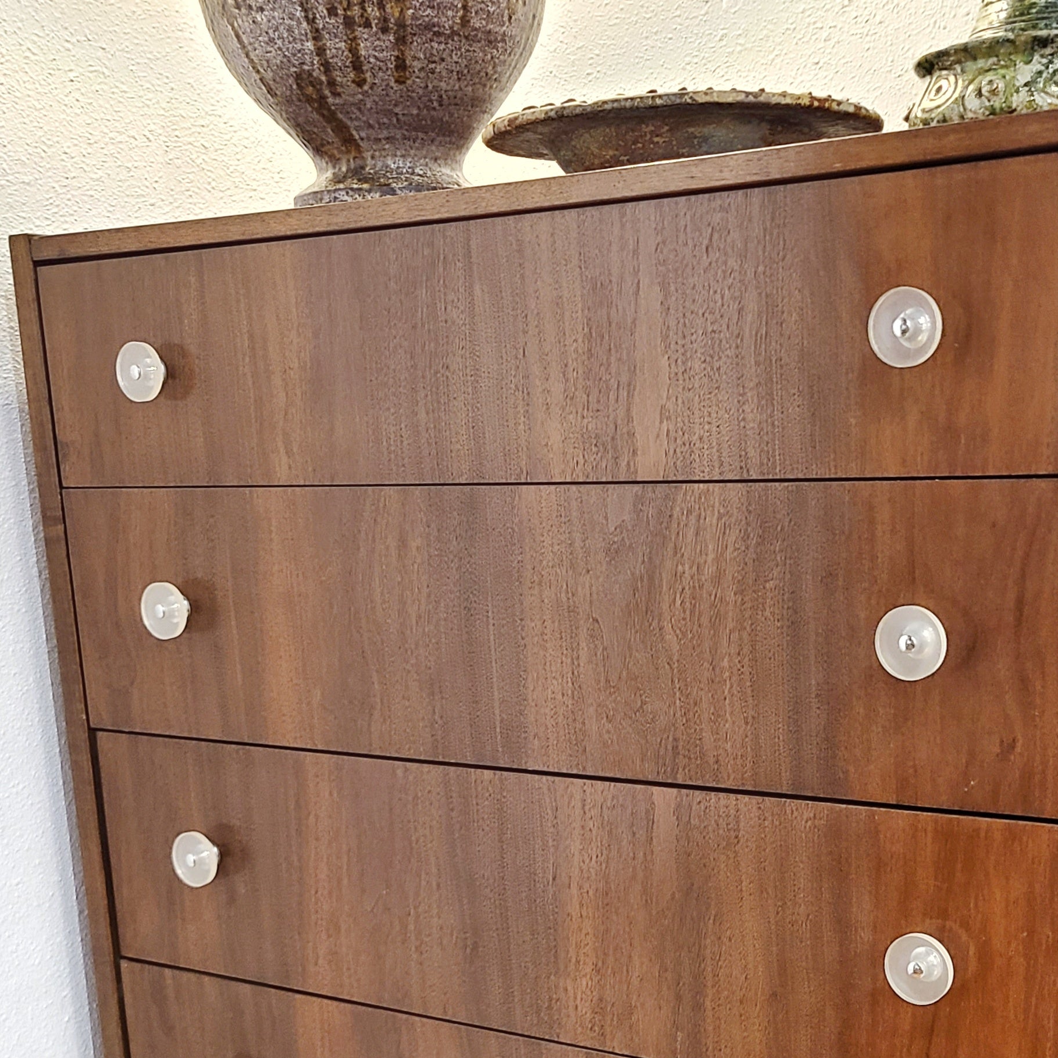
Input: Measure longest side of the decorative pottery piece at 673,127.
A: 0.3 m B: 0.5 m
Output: A
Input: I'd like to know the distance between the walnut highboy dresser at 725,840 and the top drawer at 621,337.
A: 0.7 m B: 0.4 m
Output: B
